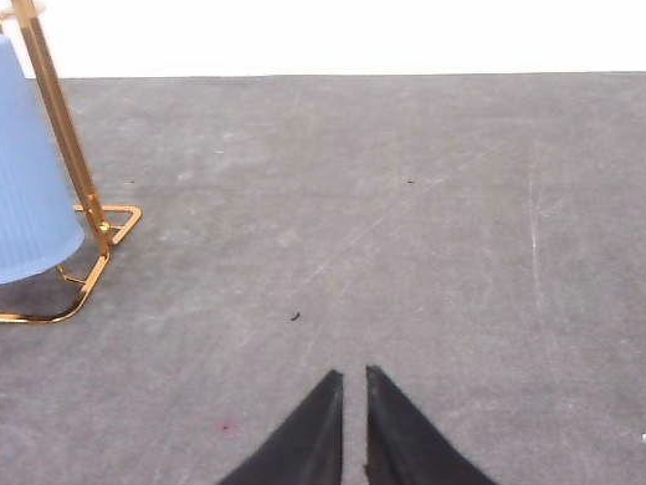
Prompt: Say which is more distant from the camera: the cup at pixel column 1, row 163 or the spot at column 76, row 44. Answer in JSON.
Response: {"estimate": "spot at column 76, row 44"}

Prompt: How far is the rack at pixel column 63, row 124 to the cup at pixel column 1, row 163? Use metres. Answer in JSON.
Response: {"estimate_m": 0.057}

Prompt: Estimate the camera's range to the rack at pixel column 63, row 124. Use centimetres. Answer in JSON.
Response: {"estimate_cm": 32.4}

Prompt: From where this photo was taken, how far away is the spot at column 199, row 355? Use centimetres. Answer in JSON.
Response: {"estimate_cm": 29.5}

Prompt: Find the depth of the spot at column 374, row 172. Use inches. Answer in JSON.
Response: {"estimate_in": 18.4}

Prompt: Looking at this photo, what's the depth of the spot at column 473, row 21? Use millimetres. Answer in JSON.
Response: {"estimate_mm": 649}

